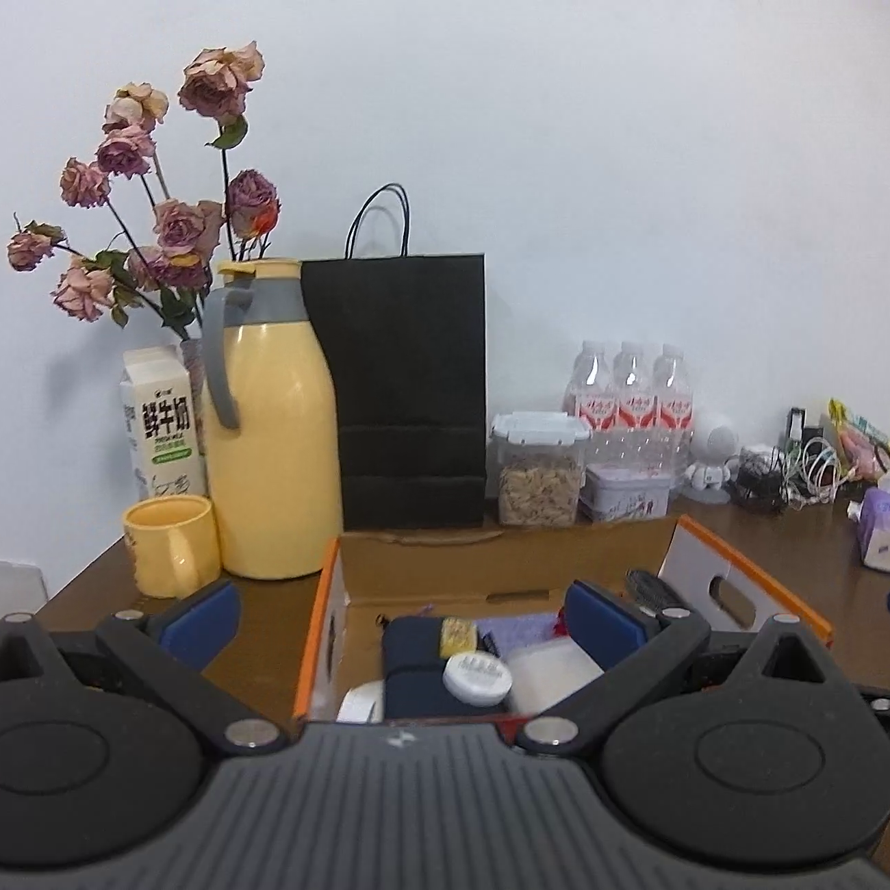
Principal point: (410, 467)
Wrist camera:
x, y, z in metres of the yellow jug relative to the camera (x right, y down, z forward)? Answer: (-0.122, -0.025, 0.461)
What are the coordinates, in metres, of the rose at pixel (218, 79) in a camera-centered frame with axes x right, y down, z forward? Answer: (-0.159, -0.324, 0.327)
